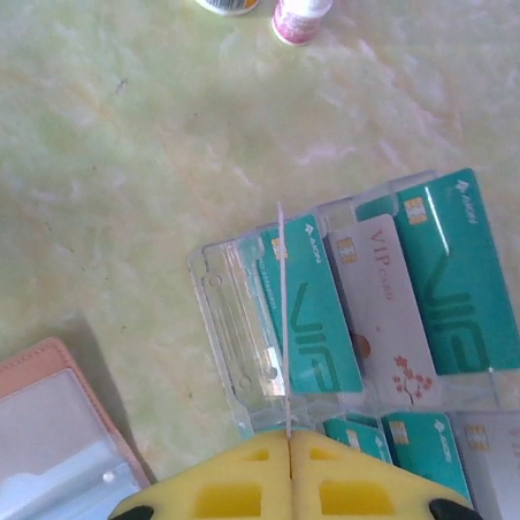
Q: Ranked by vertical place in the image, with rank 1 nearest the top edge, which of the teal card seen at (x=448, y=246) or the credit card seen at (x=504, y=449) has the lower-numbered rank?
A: The teal card
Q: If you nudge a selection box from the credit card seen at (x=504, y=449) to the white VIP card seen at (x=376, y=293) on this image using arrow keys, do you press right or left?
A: Left
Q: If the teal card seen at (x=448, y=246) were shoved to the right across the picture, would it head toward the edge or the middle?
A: The edge
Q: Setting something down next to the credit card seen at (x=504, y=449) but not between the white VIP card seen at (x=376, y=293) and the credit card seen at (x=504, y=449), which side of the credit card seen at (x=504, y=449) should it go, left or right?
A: Right
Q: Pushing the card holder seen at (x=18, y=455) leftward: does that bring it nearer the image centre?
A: No
